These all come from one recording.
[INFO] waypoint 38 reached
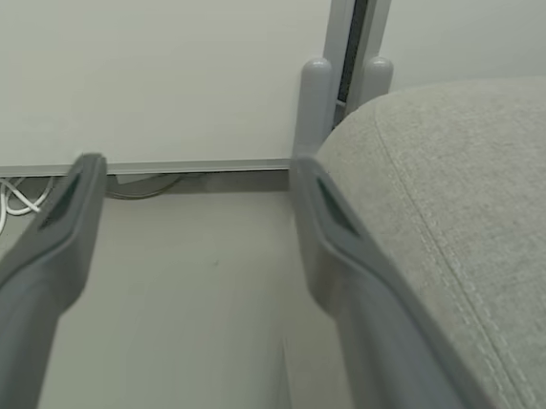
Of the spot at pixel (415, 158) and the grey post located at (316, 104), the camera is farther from the grey post located at (316, 104).
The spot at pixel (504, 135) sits 281 millimeters from the camera.
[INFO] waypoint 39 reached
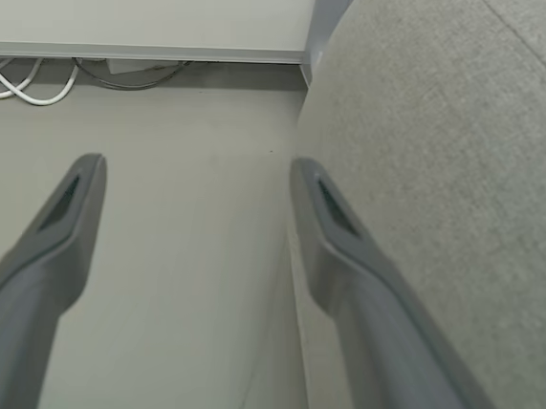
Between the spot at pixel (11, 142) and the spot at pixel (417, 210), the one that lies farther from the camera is the spot at pixel (11, 142).
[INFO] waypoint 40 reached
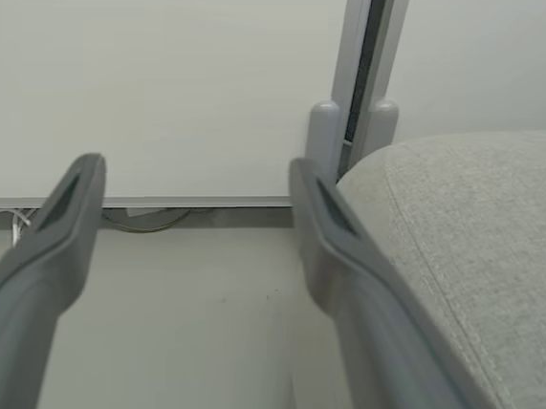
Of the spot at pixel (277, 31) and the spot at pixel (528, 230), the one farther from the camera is the spot at pixel (277, 31).
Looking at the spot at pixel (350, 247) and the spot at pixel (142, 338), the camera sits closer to the spot at pixel (350, 247).
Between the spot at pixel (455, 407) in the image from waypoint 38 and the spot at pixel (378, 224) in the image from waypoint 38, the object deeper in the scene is the spot at pixel (378, 224) in the image from waypoint 38.
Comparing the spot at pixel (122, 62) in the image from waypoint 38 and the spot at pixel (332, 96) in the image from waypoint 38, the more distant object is the spot at pixel (332, 96) in the image from waypoint 38.
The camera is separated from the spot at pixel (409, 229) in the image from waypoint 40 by 301 millimeters.
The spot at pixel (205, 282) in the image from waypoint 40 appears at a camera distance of 693 millimeters.
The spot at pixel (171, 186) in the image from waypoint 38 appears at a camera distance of 766 millimeters.
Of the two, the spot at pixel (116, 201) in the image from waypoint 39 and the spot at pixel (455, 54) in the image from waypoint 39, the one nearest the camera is the spot at pixel (455, 54) in the image from waypoint 39.
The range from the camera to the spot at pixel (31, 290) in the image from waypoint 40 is 71 millimeters.
